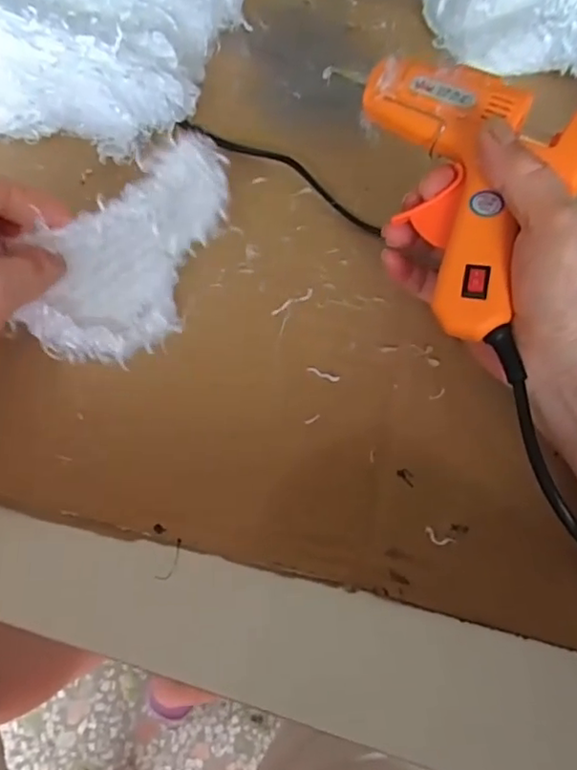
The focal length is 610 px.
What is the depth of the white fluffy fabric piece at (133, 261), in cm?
30.7
